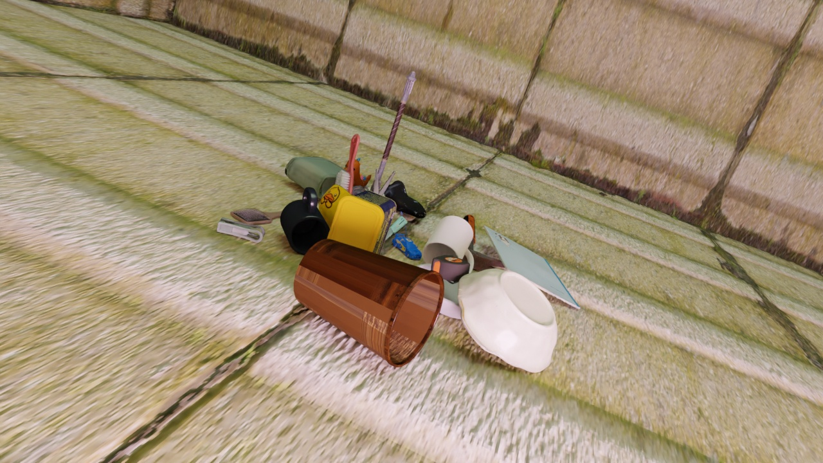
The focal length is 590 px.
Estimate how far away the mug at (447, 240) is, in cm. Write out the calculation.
Opposite edges: (469, 223), (470, 271)
Actual span ≈ 9.2 cm
Apparent span = √((470 − 469)² + (271 − 223)²) = 48 px
Depth = focal length × actual span / apparent span = 590 × 9.2 / 48 = 113.1 cm
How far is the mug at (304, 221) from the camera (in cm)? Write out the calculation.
Opposite edges: (304, 188), (324, 239)
Actual span ≈ 9.2 cm
Apparent span = √((324 − 304)² + (239 − 188)²) = 55 px
Depth = focal length × actual span / apparent span = 590 × 9.2 / 55 = 98.7 cm
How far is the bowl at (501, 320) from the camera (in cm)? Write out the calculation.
Opposite edges: (508, 270), (509, 365)
Actual span ≈ 14.6 cm
Apparent span = √((509 − 508)² + (365 − 270)²) = 95 px
Depth = focal length × actual span / apparent span = 590 × 14.6 / 95 = 90.7 cm
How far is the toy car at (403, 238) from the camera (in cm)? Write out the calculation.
Opposite edges: (402, 215), (408, 258)
Actual span ≈ 8.5 cm
Apparent span = √((408 − 402)² + (258 − 215)²) = 43 px
Depth = focal length × actual span / apparent span = 590 × 8.5 / 43 = 116.6 cm
